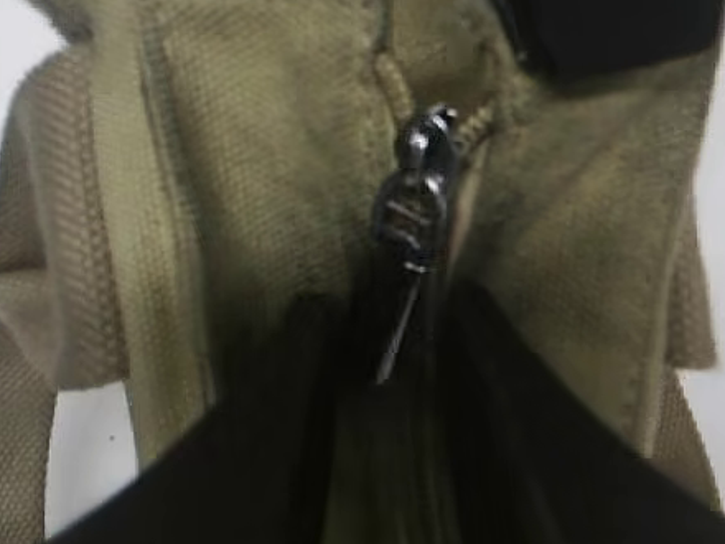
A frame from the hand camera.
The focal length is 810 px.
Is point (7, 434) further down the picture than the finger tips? yes
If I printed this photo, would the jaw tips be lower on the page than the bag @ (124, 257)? yes
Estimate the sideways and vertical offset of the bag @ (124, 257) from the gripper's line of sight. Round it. 0.04 m left, 0.02 m up
